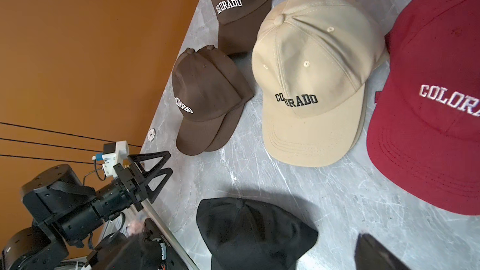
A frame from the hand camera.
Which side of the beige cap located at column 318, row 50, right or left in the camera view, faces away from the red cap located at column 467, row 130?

left

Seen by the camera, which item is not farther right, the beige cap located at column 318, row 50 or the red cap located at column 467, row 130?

the beige cap

